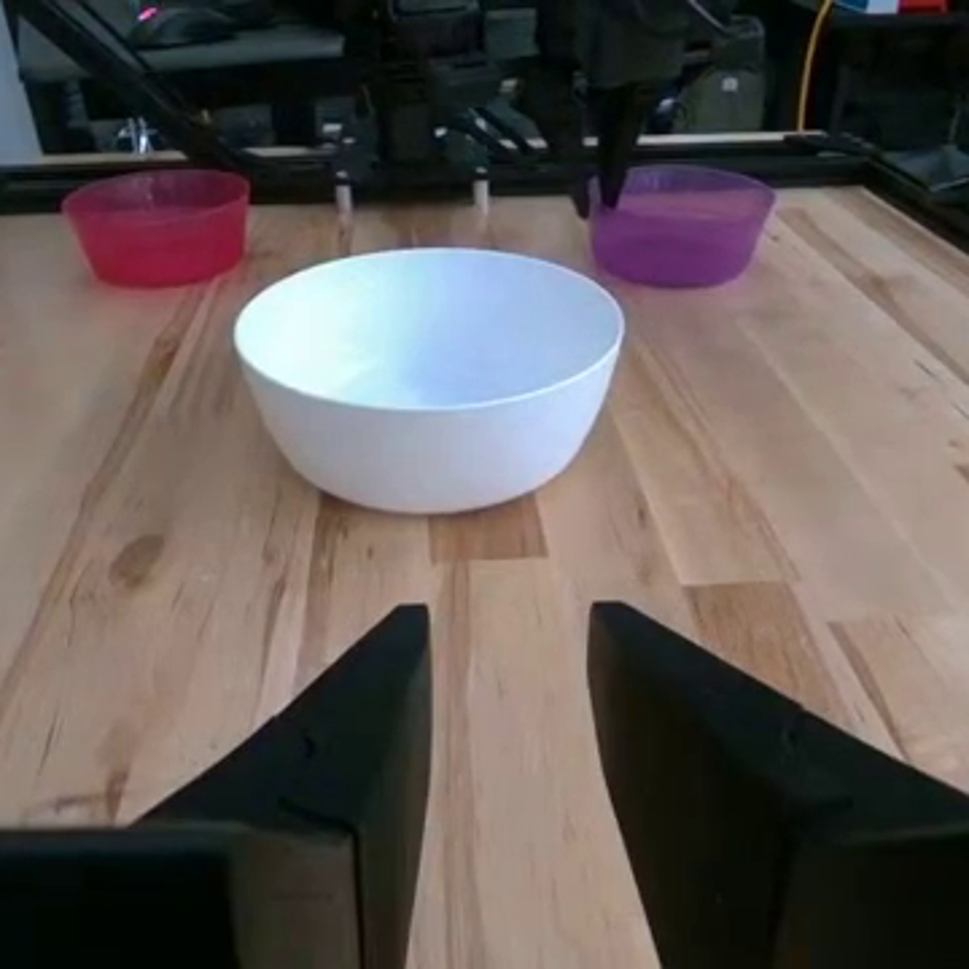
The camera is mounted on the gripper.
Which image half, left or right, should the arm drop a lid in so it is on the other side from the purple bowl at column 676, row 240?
left

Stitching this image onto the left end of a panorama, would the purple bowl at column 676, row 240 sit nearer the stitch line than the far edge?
yes

